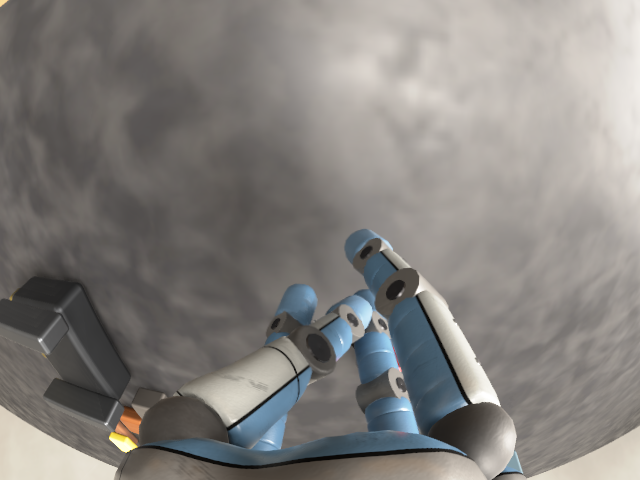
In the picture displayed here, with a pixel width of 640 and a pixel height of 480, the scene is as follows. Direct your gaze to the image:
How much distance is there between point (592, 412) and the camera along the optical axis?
0.35m

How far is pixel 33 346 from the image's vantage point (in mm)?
156

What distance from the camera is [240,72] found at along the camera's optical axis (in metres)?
0.14

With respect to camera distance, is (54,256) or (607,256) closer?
(607,256)

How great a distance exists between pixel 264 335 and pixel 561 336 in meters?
0.30

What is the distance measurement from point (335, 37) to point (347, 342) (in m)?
0.14

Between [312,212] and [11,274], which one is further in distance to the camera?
[11,274]

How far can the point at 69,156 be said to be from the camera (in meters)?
0.17

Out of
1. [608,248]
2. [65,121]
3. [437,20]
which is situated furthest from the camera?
[608,248]

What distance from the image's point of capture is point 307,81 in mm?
147

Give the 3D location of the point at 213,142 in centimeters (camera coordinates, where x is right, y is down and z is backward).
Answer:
(-6.2, -5.7, -16.4)

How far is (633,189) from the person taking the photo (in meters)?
0.16

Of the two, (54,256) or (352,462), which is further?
(54,256)

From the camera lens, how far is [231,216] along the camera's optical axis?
0.19 metres

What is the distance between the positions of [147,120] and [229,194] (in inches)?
2.81

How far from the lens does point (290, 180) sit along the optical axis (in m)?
0.17

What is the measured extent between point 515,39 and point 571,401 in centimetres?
49.5

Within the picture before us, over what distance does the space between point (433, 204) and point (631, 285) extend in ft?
0.92

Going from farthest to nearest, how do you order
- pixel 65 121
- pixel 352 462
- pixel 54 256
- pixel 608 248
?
1. pixel 54 256
2. pixel 608 248
3. pixel 65 121
4. pixel 352 462

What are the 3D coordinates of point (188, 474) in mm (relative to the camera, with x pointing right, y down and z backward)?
(-16, 29, -28)

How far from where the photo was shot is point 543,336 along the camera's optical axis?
0.24m

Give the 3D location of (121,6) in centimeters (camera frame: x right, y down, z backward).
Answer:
(-12.1, -14.2, -12.0)

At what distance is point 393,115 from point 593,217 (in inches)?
7.29
